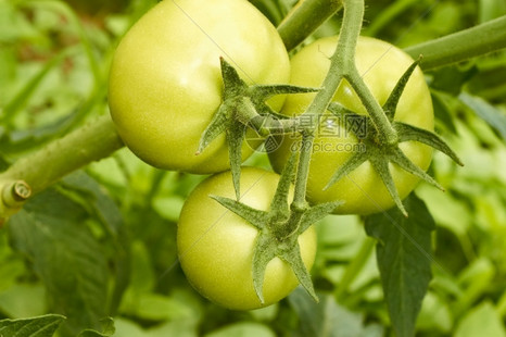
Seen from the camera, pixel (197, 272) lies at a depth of 32.9 centimeters.
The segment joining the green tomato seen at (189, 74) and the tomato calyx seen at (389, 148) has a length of 7.1 centimeters.
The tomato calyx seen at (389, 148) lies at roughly 32.5 centimeters from the camera.
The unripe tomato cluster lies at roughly 31.2 centimeters from the camera.
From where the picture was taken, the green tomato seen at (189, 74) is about 31.2 centimeters away.
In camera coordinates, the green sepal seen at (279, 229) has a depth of 32.0 centimeters.
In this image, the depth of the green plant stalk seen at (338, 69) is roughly 31.0 centimeters.
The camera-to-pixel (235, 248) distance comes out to 32.2 centimeters.
